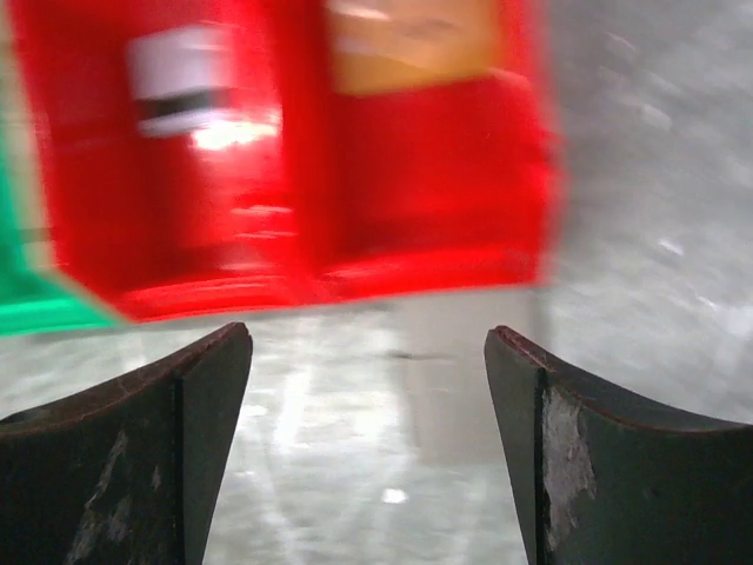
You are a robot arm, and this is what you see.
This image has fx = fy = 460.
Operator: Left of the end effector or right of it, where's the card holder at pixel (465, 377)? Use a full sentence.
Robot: Relative to the end effector, the card holder at pixel (465, 377) falls on the right.
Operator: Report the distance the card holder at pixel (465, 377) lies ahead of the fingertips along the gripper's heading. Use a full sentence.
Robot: The forward distance from the fingertips along the gripper's pointing direction to the card holder at pixel (465, 377) is 4.7 cm.
